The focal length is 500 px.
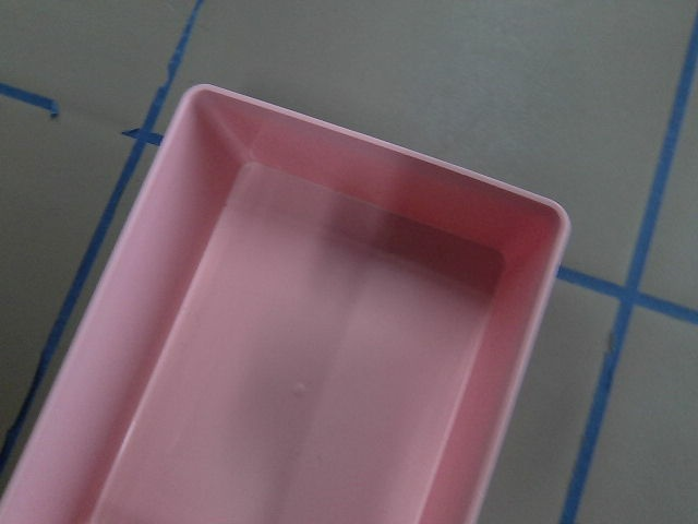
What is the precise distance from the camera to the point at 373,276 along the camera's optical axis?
0.39 metres

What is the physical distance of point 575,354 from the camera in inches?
14.60

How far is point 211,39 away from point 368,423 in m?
0.34

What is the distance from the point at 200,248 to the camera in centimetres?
39.0

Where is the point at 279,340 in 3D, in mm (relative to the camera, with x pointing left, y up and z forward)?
(54, -61, 385)

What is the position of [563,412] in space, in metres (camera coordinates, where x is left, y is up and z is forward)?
(-0.154, -0.110, 0.364)

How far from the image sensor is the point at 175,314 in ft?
1.27

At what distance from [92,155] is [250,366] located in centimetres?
22.4

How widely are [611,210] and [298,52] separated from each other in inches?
11.15

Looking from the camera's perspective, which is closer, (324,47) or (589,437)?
(589,437)

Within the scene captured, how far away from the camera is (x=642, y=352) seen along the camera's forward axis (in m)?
0.37

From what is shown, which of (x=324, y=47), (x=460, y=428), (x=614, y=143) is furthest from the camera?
(x=324, y=47)

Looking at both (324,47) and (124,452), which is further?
(324,47)

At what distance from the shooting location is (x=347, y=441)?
0.37 metres

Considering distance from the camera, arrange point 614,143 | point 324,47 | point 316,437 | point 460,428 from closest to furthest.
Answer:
point 460,428 → point 316,437 → point 614,143 → point 324,47

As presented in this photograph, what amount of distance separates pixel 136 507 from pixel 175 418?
0.224ft

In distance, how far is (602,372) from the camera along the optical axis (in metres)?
0.37

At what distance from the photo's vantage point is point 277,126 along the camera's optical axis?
331 mm

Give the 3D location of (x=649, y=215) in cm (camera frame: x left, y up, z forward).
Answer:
(-22.8, 3.4, 38.4)

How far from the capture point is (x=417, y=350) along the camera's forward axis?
1.234 feet

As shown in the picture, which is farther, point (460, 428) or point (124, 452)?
point (124, 452)

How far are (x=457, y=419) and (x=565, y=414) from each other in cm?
8.0

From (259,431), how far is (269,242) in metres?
0.14
